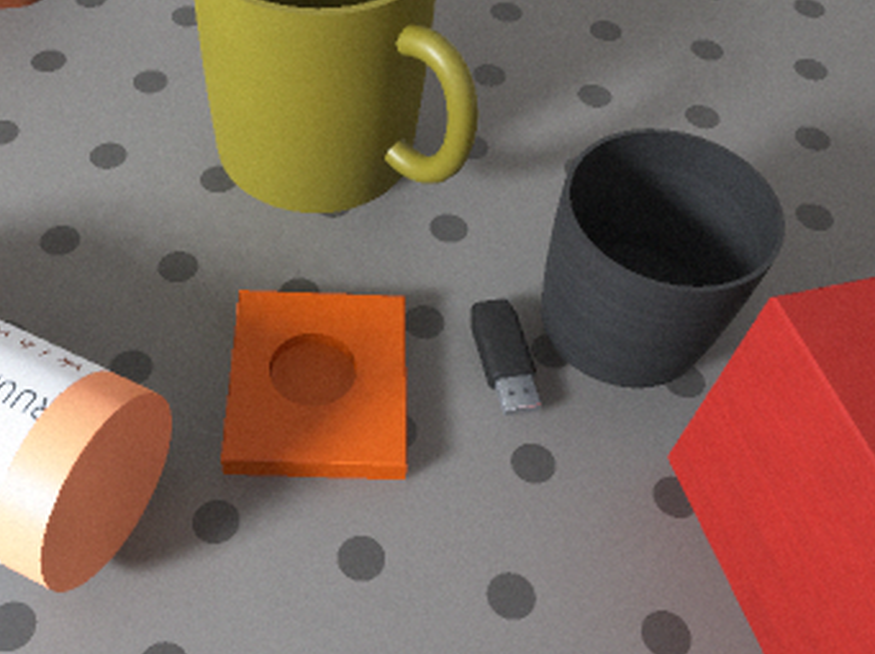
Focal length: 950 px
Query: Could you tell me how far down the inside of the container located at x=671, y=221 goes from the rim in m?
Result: 0.051 metres
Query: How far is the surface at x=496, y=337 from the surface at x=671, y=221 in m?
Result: 0.077 metres
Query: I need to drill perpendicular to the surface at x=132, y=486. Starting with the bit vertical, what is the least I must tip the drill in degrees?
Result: 90°
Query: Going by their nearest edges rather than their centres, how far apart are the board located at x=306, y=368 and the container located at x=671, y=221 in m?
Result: 0.047 metres
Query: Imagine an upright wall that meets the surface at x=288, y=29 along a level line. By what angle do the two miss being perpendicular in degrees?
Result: 90°
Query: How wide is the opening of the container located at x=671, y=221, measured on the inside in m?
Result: 0.063 metres
